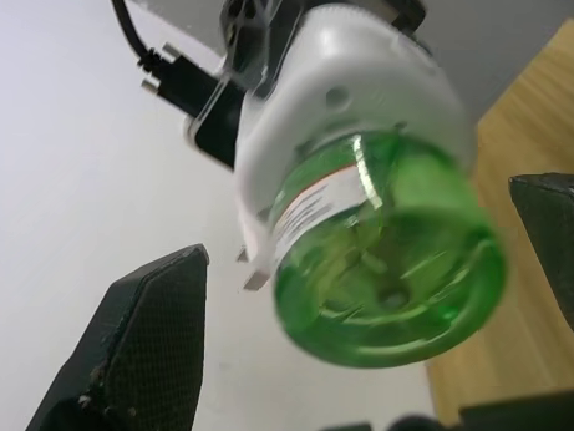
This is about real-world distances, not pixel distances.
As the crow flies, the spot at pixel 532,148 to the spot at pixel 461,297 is 0.421 metres.
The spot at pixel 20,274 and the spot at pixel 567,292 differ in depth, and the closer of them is the spot at pixel 567,292.
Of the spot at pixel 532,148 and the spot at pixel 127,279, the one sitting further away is the spot at pixel 532,148.
